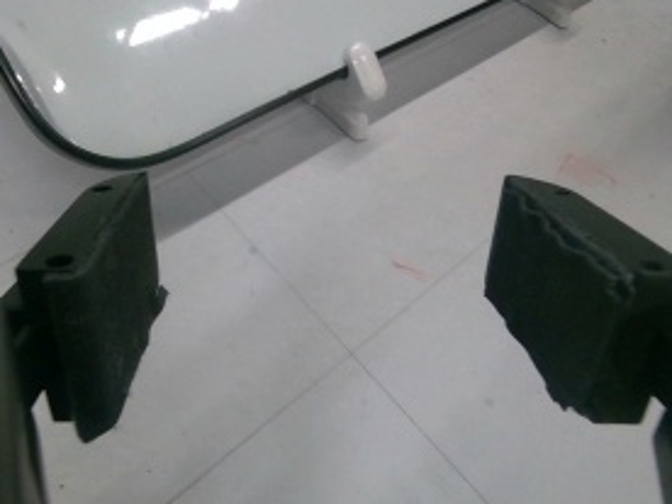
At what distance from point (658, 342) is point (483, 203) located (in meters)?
0.15

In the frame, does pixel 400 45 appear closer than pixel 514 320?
No

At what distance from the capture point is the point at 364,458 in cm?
15.6

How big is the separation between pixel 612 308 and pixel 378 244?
0.12 m

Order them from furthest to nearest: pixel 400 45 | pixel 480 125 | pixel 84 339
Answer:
pixel 480 125, pixel 400 45, pixel 84 339

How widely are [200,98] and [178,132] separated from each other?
1.4cm

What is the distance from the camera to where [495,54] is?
0.957 ft

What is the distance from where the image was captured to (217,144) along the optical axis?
0.21m

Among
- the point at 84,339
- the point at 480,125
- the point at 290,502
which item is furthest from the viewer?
the point at 480,125

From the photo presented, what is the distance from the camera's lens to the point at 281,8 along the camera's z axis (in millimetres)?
187

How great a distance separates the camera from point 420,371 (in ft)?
0.58

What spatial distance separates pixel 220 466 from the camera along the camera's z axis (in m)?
0.14

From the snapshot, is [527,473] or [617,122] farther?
[617,122]

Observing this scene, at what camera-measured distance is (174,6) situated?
6.42 inches

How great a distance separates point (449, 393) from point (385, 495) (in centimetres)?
4.0

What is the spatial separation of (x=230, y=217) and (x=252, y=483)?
3.63 inches

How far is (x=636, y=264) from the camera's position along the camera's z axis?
0.265ft

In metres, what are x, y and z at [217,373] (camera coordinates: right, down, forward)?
(-0.037, 0.037, 0.159)

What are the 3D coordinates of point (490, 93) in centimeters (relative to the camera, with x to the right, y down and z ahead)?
(7.6, -7.9, 27.1)

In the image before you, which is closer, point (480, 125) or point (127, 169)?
point (127, 169)

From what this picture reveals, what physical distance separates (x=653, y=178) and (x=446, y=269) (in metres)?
0.13

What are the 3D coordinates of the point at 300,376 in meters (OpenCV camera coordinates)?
(-0.011, 0.039, 0.166)

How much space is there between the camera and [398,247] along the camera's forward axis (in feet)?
0.67
